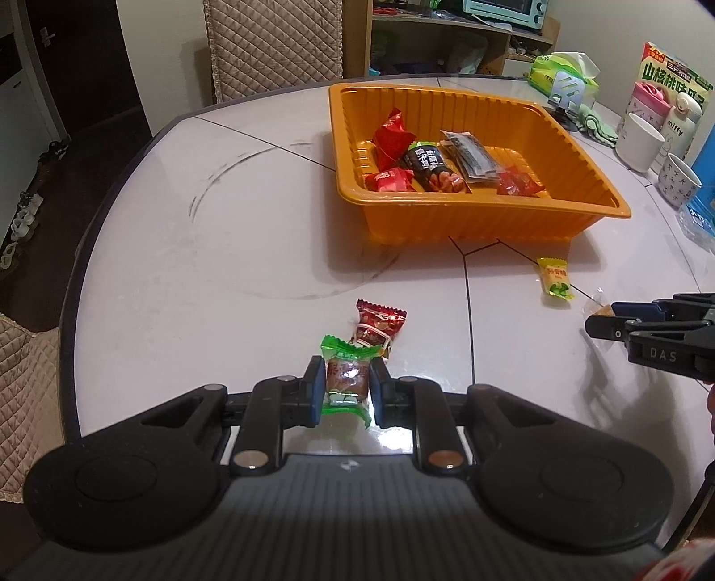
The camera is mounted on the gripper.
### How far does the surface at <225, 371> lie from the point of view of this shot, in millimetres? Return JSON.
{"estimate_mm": 211}

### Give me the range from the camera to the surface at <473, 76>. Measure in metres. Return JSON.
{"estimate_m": 0.565}

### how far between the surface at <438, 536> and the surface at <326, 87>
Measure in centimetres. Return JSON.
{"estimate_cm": 56.7}

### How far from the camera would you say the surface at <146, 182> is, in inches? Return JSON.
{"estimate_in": 13.1}

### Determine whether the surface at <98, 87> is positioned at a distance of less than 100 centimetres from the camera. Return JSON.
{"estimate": false}

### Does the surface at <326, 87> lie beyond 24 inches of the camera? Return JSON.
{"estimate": false}

